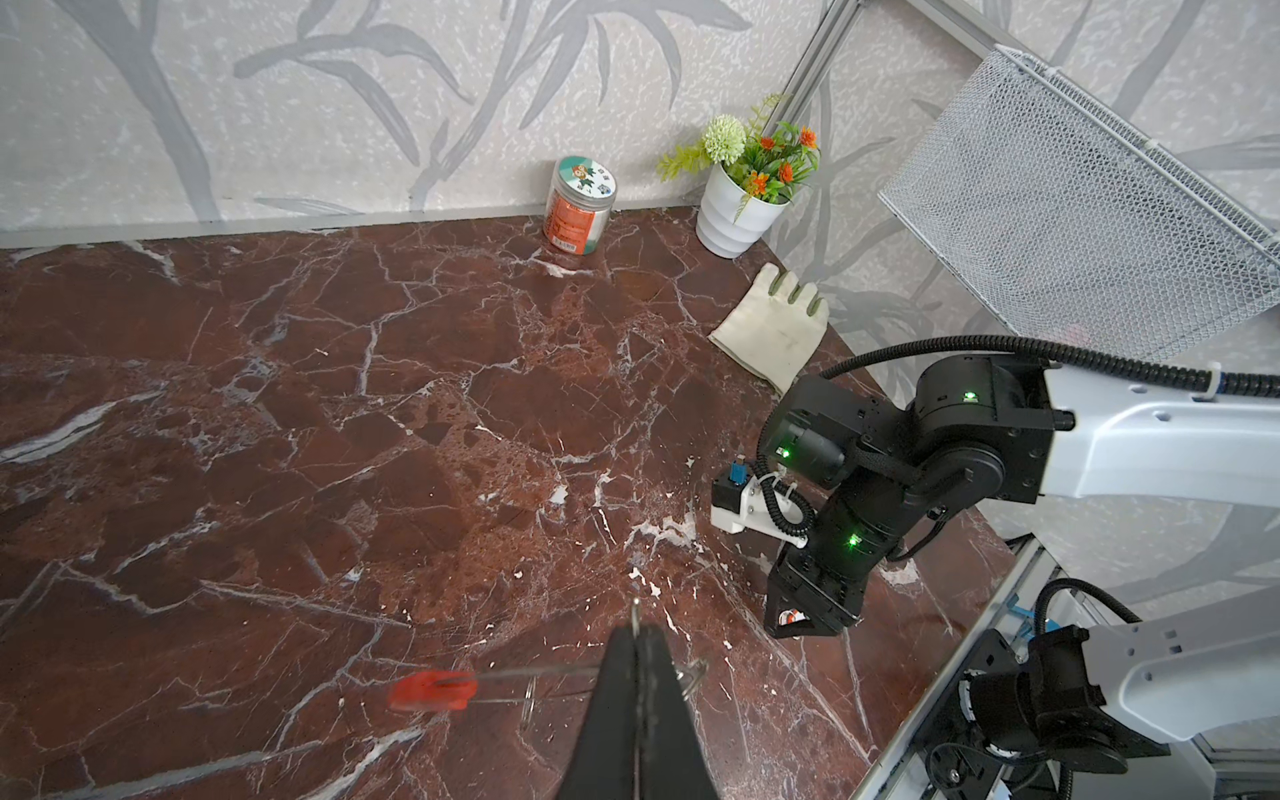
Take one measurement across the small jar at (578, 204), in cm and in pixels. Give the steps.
Actual size: about 8.1 cm
Edge pixels: (548, 197), (610, 213)
Size in the image = sqrt((610 - 548)^2 + (213 - 197)^2) = 64 px
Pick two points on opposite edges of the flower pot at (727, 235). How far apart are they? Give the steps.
Actual size: about 10.7 cm
Edge pixels: (702, 200), (762, 234)
Size in the image = sqrt((762 - 702)^2 + (234 - 200)^2) = 69 px
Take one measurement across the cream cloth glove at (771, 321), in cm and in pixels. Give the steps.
Actual size: about 13.2 cm
Edge pixels: (742, 300), (813, 351)
Size in the image = sqrt((813 - 742)^2 + (351 - 300)^2) = 87 px
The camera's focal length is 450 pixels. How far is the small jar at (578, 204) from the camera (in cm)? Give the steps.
Distance = focal length * actual size / size in the image = 450 * 8.1 / 64 = 57.0 cm
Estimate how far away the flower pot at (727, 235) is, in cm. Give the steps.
Distance = focal length * actual size / size in the image = 450 * 10.7 / 69 = 69.8 cm
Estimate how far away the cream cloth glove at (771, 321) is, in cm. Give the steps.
Distance = focal length * actual size / size in the image = 450 * 13.2 / 87 = 68.3 cm
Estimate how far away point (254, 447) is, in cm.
36.6
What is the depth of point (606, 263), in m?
0.64
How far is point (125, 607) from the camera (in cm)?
29.3
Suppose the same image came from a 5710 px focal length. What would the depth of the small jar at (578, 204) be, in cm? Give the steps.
Distance = focal length * actual size / size in the image = 5710 * 8.1 / 64 = 722.7 cm
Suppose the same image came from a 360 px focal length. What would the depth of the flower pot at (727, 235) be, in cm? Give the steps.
Distance = focal length * actual size / size in the image = 360 * 10.7 / 69 = 55.8 cm
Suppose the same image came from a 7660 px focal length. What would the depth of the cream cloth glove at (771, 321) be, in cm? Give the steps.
Distance = focal length * actual size / size in the image = 7660 * 13.2 / 87 = 1162.2 cm
